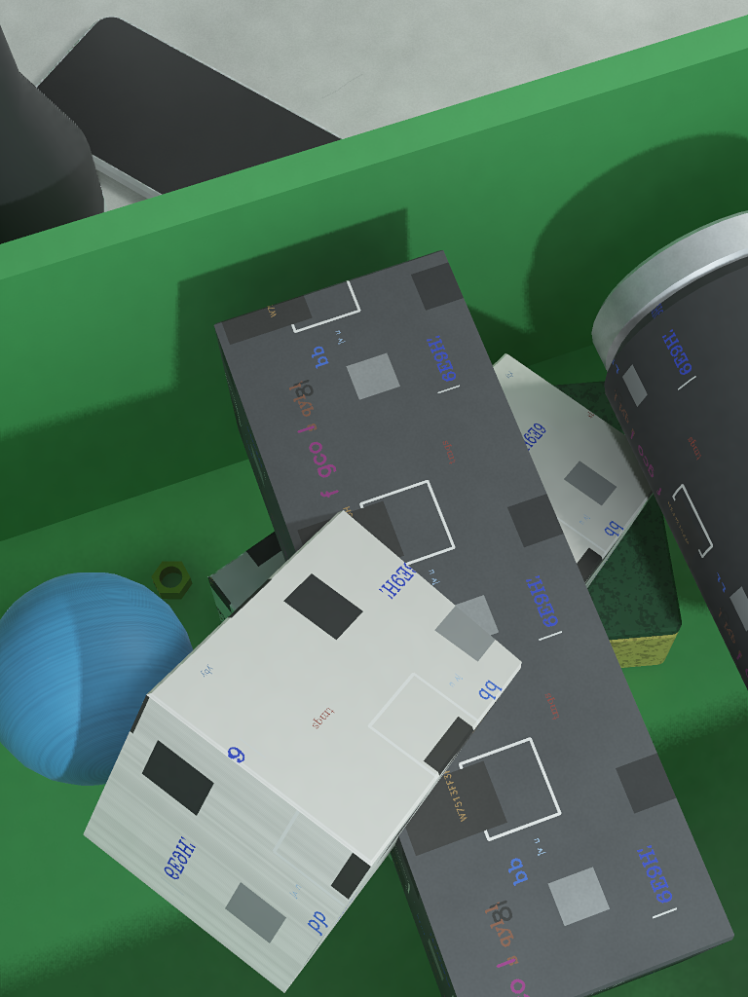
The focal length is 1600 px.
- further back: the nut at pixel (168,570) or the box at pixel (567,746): The nut.
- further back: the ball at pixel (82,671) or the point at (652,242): The point at (652,242).
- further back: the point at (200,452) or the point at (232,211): The point at (200,452).
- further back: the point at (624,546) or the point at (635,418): The point at (624,546).
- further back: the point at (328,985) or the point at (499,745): The point at (328,985).
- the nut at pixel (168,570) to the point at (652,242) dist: 21.8 cm.
